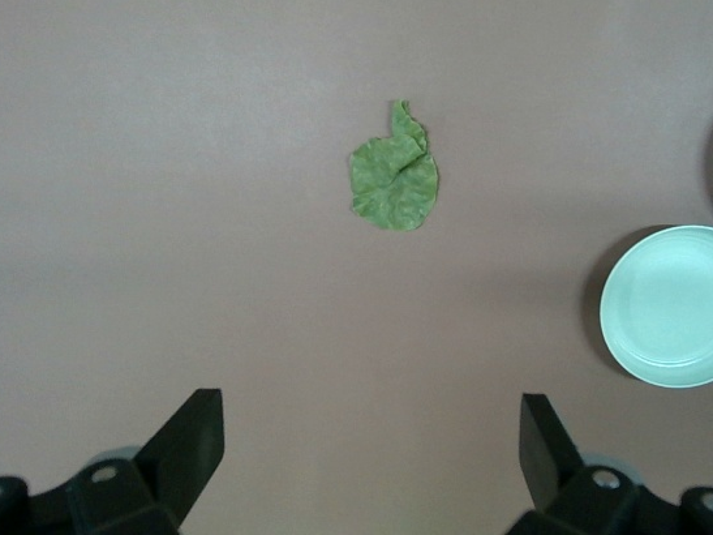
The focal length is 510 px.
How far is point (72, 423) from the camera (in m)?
0.65
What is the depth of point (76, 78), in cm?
58.8
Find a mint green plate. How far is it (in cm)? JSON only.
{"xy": [684, 305], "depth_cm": 60.4}
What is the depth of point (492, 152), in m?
0.59
